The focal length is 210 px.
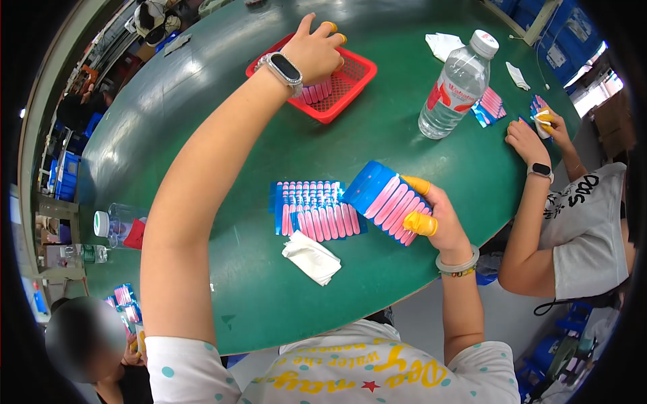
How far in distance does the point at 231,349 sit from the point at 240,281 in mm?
170

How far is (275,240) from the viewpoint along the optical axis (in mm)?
336

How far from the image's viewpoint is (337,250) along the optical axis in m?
0.321

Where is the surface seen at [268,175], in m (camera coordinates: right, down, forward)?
(-0.104, -0.037, 0.358)

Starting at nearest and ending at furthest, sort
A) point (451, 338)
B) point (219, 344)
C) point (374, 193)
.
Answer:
point (374, 193) → point (451, 338) → point (219, 344)

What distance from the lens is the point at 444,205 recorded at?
0.227 metres

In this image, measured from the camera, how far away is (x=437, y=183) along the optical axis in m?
0.323

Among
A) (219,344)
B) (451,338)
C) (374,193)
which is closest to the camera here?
(374,193)

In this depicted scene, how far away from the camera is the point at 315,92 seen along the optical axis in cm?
34.3

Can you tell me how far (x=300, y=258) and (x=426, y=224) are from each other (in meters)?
0.196

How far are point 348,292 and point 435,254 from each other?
15.8 centimetres

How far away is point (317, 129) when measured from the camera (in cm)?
36.2

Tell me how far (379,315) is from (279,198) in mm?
337

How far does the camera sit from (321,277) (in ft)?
1.004

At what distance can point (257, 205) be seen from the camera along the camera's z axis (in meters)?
0.351

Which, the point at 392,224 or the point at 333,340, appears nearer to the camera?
the point at 392,224

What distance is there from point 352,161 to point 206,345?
1.077 feet

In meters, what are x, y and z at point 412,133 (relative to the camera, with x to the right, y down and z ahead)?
(0.155, -0.114, 0.343)

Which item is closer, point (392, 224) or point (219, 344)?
point (392, 224)

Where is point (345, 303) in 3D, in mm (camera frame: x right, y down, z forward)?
(31, 176, 306)

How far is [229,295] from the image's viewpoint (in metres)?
0.330

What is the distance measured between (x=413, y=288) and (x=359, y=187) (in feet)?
0.692

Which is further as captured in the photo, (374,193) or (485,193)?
(485,193)
